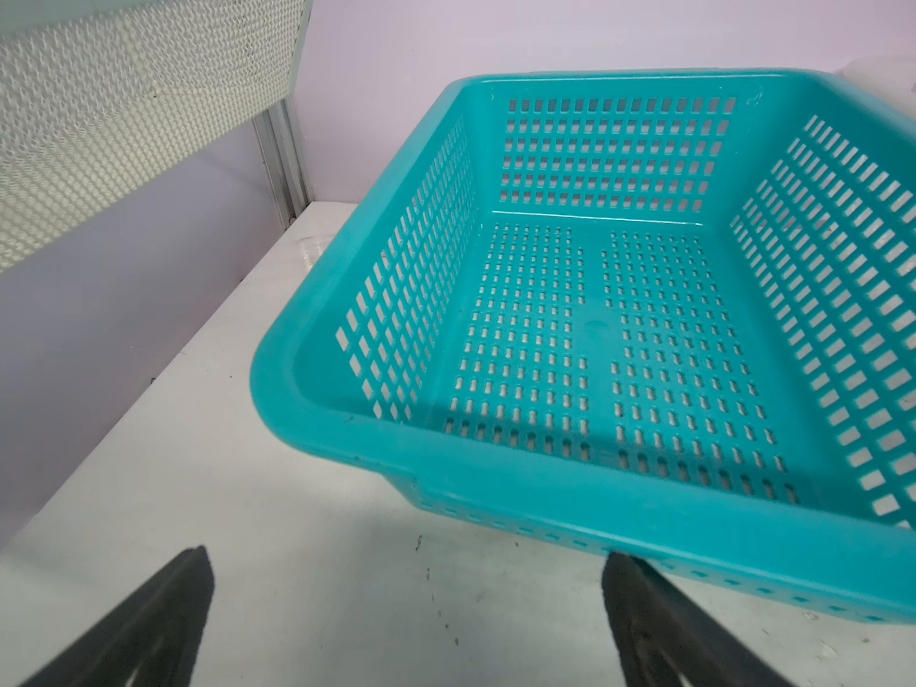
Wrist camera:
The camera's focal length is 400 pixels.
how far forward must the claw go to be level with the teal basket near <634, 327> About 17.8 cm along the axis.
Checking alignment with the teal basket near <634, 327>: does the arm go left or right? Should be right.
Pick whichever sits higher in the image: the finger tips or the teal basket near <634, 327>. In the image, the teal basket near <634, 327> appears higher than the finger tips.
